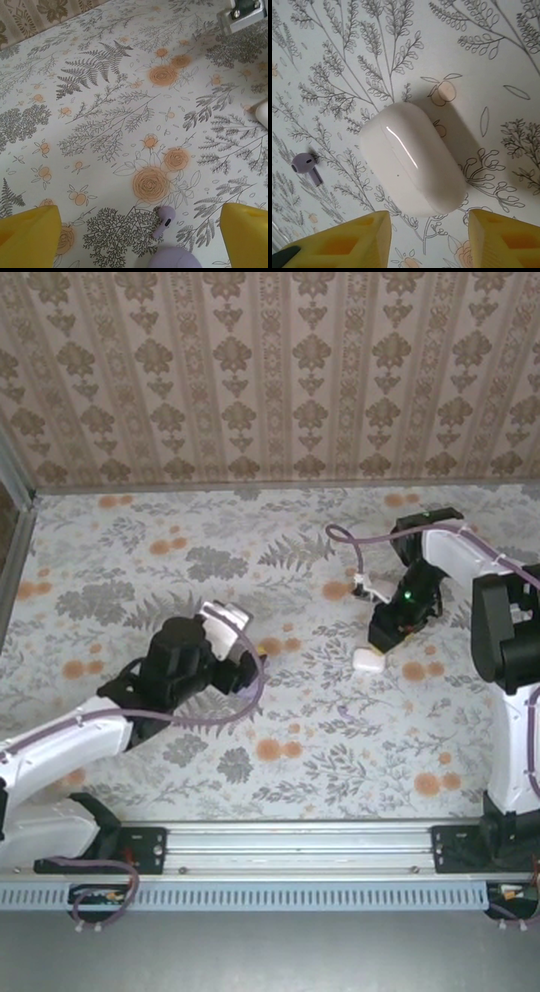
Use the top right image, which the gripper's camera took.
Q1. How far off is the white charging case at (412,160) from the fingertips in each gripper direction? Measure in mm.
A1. Left by 8 millimetres / up by 19 millimetres / forward by 16 millimetres.

